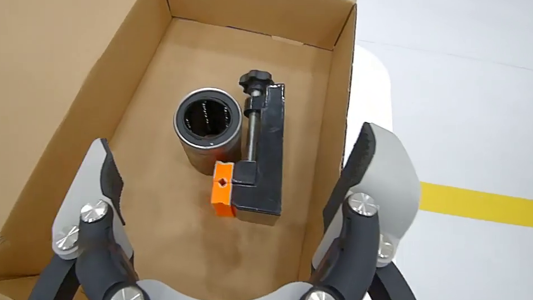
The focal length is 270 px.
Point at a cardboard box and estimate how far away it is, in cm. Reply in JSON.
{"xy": [46, 38], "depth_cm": 25.3}
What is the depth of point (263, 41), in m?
0.32
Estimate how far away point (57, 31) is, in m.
0.26
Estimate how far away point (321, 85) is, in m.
0.29
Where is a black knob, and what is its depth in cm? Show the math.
Pixel: (254, 79)
Endpoints: (239, 83), (271, 80)
Size in the image = √((271 - 239)² + (83 - 80)²) = 32 px
Actual size ≈ 3.1 cm
Distance = focal length × actual size / size in the image = 270 × 3.1 / 32 = 26.2 cm
